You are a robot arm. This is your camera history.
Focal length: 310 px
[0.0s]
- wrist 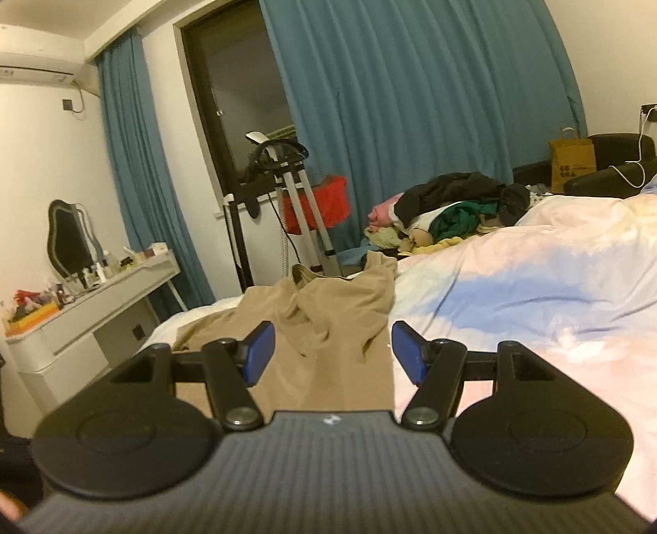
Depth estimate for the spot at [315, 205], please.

1.33m.

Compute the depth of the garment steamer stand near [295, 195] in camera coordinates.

1.16m.

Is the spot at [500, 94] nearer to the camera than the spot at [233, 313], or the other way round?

The spot at [233, 313].

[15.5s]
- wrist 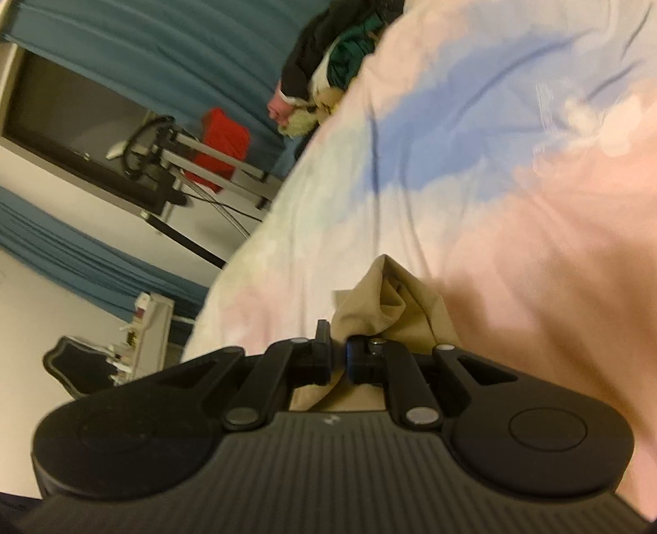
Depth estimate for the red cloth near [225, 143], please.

1.05m.

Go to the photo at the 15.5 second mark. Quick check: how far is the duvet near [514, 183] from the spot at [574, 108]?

0.08m.

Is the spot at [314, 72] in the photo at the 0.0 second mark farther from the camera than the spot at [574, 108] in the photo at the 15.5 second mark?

Yes.

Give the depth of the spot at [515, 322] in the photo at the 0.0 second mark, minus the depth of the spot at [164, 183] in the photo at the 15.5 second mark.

-1.14m.

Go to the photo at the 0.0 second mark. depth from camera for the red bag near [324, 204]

1.33m.

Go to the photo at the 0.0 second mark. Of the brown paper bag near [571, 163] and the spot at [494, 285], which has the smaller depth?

The spot at [494, 285].

